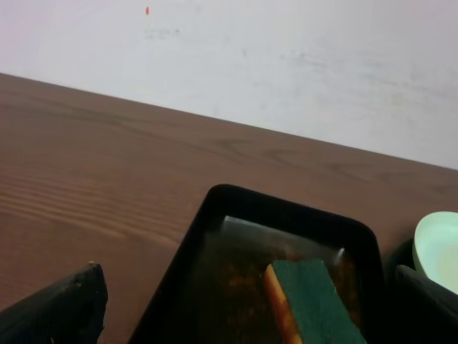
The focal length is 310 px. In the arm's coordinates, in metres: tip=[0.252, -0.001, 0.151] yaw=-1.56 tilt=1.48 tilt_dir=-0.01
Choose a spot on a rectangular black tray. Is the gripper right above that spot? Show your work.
Rectangular black tray: pixel (251, 228)
Where the gripper would land: below the image
Error right in the image ≈ 0.039 m
Error up in the image ≈ 0.208 m
Image right, in the arm's axes = (cos(yaw), sin(yaw)) = (cos(-1.56), sin(-1.56)) = (0.011, -1.000)
Image up, in the arm's axes = (-sin(yaw), cos(yaw)) = (1.000, 0.011)
Move = error right · image right + error up · image up = 0.039 · (0.011, -1.000) + 0.208 · (1.000, 0.011) = (0.208, -0.037) m
New position = tip + move = (0.252, -0.001) + (0.208, -0.037) = (0.460, -0.038) m
Length of the move = √(0.208² + (-0.037)²) = 0.211 m
Lined up (within 0.02 m)? 0.211 ≥ 0.02, so no
